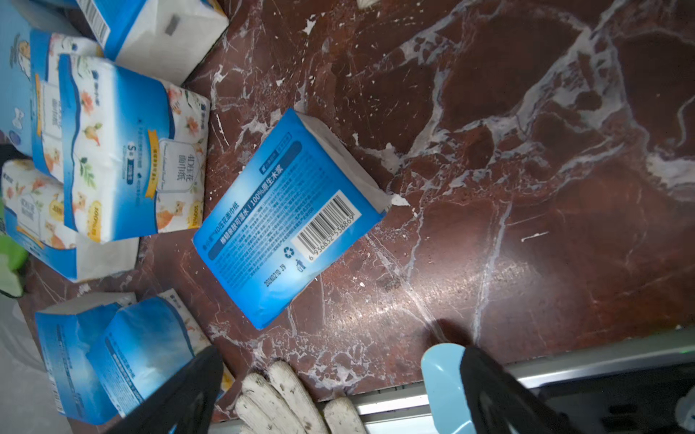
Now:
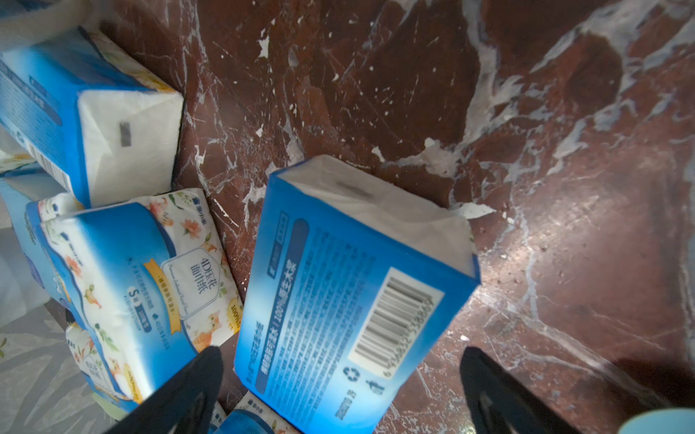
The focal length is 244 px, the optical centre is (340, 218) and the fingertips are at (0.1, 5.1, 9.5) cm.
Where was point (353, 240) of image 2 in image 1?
[324, 166]
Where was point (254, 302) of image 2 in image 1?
[239, 188]
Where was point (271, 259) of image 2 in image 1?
[266, 161]
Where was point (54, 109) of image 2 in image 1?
out of view
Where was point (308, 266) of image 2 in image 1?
[290, 172]
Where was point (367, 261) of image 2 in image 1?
[327, 181]
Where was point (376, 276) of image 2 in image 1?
[329, 192]
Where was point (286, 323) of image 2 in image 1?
[257, 207]
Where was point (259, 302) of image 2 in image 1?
[243, 188]
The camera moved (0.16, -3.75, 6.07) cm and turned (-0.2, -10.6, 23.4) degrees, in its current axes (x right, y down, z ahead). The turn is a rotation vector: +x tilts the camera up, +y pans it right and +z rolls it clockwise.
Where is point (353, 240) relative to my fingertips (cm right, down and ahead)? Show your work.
In image 1: (324, 166)
Lens distortion: small, but non-square pixels can throw off triangulation
Estimated depth ≈ 9.2 cm
Right of the camera = (x - centre x) × depth / focal length = (353 - 340) × 9.2 / 244 = 0.5 cm
Down from the camera = (y - centre y) × depth / focal length = (240 - 218) × 9.2 / 244 = 0.8 cm
Offset = (right, down, depth) - fingertips = (0.5, 0.8, 9.2) - (0.1, 5.1, 9.5) = (0.4, -4.3, -0.3) cm
Would the fingertips close on that exact spot? no
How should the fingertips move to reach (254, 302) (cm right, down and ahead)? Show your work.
In image 1: (239, 188)
Lens distortion: small, but non-square pixels can throw off triangulation
Estimated depth ≈ 12.3 cm
Right of the camera ≈ -4.3 cm
Down from the camera ≈ 4.0 cm
Offset = (right, down, depth) - fingertips = (-4.3, 4.0, 12.3) - (0.1, 5.1, 9.5) = (-4.4, -1.1, 2.8) cm
Would the fingertips close on that exact spot? no
